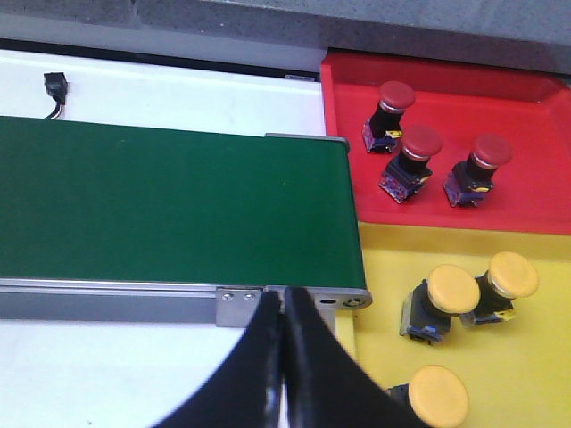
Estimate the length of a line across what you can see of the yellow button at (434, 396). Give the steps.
Physical span ≈ 3.7 cm
Endpoints: (409, 396), (467, 396)
Apparent span = 467 − 409 = 58 px
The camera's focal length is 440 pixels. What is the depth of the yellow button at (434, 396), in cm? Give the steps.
Depth = focal length × physical span ÷ apparent span = 440 × 3.7 ÷ 58 = 28.1 cm
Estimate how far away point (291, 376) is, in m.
0.087
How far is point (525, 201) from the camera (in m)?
0.477
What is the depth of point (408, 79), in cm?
55.5
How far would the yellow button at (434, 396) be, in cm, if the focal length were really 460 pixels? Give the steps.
Depth = focal length × physical span ÷ apparent span = 460 × 3.7 ÷ 58 = 29.3 cm
